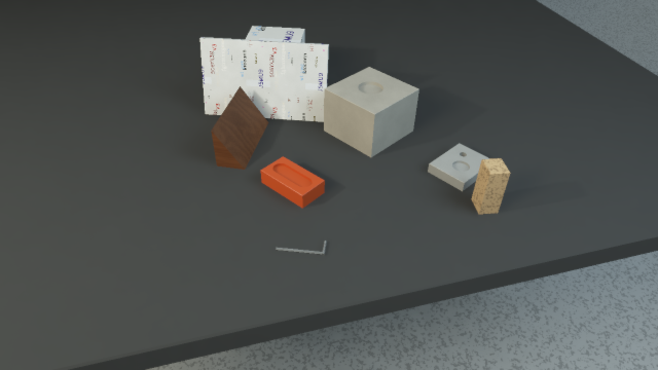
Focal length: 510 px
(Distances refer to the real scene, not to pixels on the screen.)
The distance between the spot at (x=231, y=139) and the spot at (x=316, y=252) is 0.198 m.
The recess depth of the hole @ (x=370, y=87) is 0.005 m.
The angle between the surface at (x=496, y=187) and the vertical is 0 degrees.
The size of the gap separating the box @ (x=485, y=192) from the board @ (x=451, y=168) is 0.017 m.
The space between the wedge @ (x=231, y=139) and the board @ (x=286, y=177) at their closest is 0.034 m.
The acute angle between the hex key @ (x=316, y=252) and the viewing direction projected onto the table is 84 degrees.
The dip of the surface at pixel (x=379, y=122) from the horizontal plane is 90 degrees.
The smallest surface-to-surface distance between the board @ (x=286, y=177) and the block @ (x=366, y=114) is 0.092 m.
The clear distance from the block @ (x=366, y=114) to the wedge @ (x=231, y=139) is 0.080 m.
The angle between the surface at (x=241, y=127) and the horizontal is 56 degrees.
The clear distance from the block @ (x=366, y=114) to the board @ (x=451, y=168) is 0.069 m.
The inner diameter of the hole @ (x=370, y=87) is 0.033 m.
